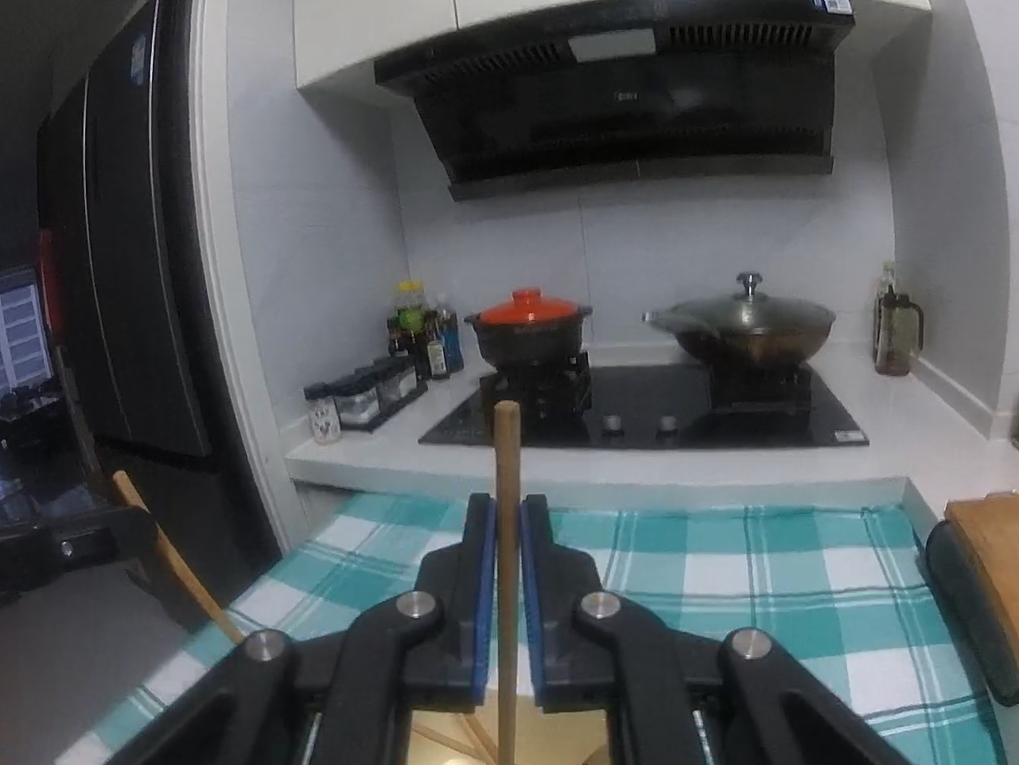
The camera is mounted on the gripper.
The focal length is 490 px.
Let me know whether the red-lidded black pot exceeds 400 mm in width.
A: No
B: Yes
A: No
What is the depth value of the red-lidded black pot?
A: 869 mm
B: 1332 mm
A: 869 mm
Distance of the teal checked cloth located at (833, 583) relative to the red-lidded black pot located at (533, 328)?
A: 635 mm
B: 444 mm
A: 635 mm
